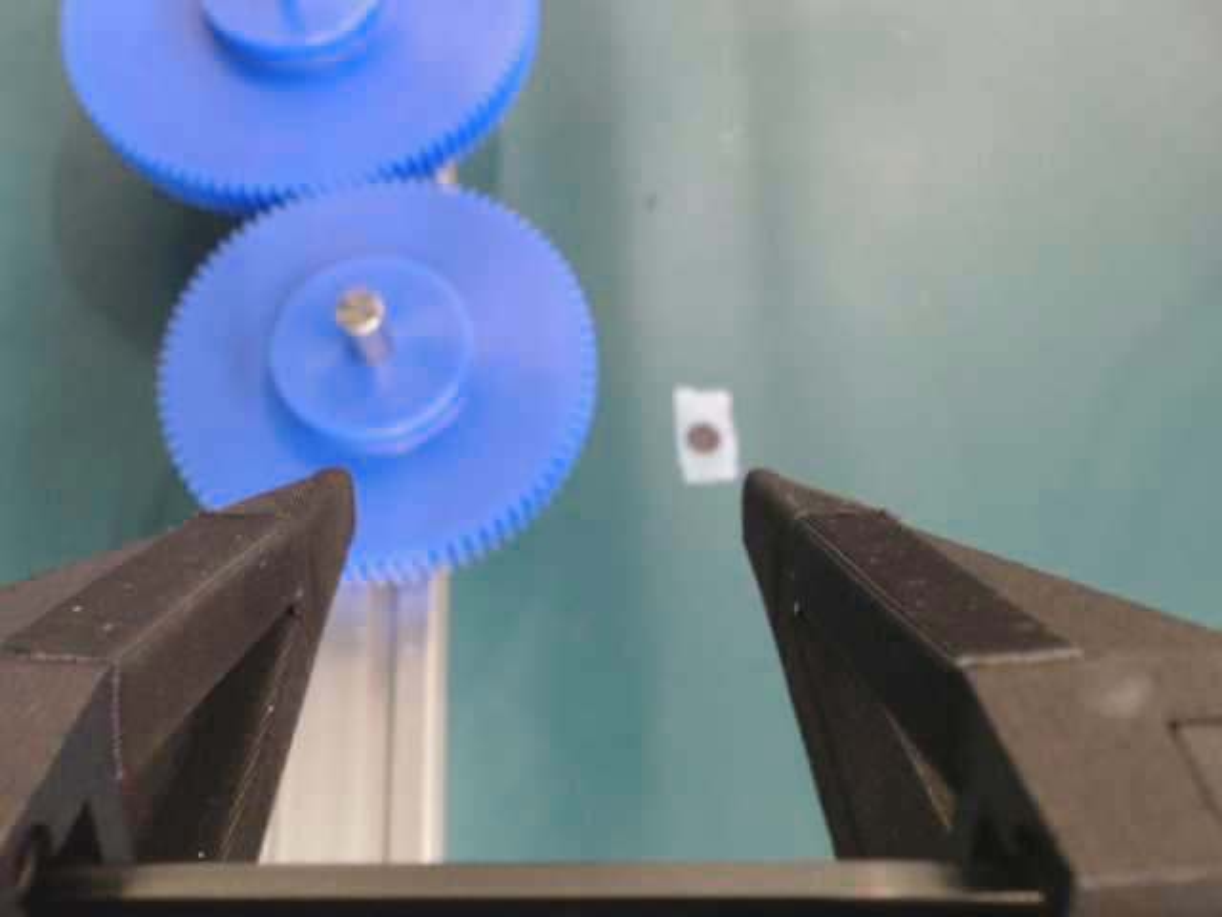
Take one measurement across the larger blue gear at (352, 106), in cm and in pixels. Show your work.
True span ≈ 13.4 cm
Edges: (83, 106), (508, 106)
Span in pixels = 508 - 83 = 425 px
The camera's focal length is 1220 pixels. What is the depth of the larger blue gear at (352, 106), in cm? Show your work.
Depth = focal length · true span / span in pixels = 1220 · 13.4 / 425 = 38.5 cm
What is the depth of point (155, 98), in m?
0.380
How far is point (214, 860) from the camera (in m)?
0.121
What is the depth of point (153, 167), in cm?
37.2
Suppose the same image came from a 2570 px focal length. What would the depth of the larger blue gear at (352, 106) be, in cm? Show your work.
Depth = focal length · true span / span in pixels = 2570 · 13.4 / 425 = 81.0 cm
